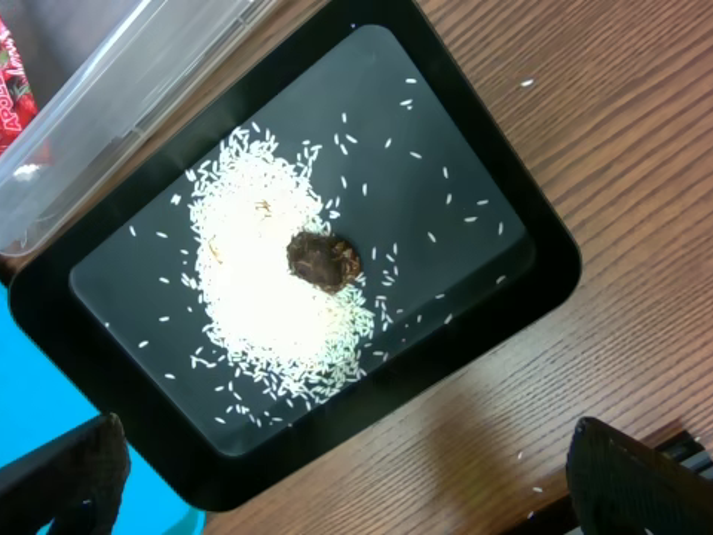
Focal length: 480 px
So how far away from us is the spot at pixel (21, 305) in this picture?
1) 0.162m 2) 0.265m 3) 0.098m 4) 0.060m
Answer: 2)
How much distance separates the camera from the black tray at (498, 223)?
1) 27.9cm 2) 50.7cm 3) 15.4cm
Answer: 1)
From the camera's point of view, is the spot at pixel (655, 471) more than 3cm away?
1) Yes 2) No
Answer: 1)
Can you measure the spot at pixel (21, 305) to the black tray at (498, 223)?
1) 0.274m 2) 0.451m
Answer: 1)
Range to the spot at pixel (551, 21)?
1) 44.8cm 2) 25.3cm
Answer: 2)
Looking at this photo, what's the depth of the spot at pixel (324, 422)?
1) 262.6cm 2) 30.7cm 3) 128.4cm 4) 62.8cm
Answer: 2)
